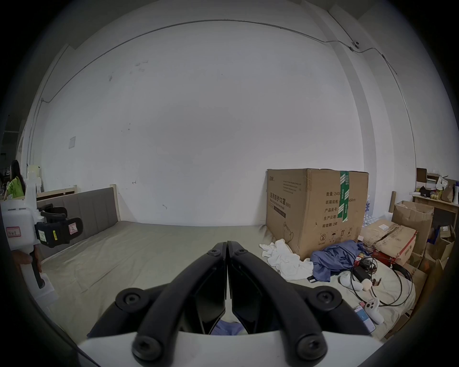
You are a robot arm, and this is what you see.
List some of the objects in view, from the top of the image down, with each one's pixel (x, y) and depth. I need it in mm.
1. large cardboard box: [312, 210]; 552 mm
2. white cloth: [289, 265]; 518 mm

